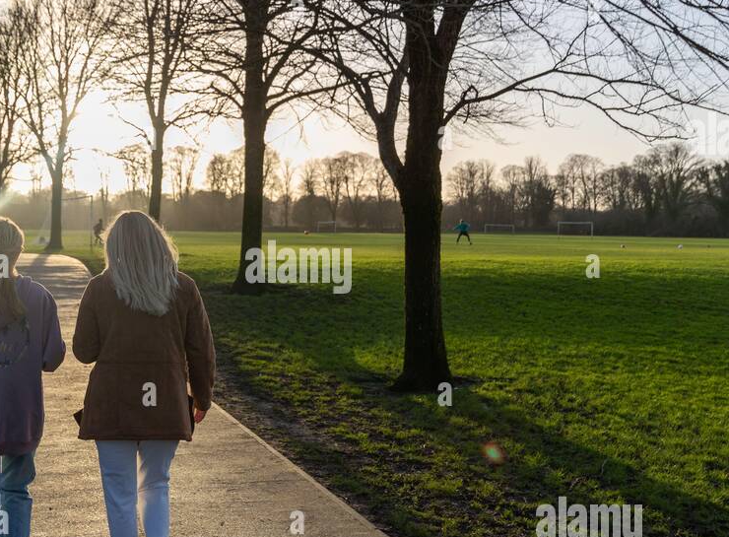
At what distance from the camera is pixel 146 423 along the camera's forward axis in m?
4.31

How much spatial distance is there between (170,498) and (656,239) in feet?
215

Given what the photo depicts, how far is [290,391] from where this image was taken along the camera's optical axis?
1069cm

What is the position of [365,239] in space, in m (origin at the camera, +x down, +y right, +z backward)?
(-1.86, 0.05, -58.69)

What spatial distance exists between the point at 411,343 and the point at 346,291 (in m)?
10.3

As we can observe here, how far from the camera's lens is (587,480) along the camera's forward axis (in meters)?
7.25

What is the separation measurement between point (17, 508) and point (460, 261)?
26270 millimetres

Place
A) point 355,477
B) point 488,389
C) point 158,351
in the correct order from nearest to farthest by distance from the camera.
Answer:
point 158,351 < point 355,477 < point 488,389

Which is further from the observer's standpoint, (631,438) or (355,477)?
(631,438)

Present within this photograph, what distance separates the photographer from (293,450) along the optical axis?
795cm

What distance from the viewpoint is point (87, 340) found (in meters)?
4.35

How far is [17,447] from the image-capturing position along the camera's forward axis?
423 centimetres

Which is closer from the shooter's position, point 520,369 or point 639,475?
point 639,475

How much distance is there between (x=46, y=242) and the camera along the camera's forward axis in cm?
5005

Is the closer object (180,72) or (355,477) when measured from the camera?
(355,477)

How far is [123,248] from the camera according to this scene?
4.36 m

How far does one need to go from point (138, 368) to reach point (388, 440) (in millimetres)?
4440

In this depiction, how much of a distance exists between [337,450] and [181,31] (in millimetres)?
4391

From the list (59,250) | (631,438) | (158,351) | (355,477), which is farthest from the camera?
(59,250)

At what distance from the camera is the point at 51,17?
37.1m

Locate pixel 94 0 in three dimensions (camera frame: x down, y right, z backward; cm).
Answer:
(-996, -1008, -3270)

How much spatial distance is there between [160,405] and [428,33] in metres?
5.80

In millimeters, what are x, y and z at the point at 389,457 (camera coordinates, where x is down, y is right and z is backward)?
(1685, 220, -7814)
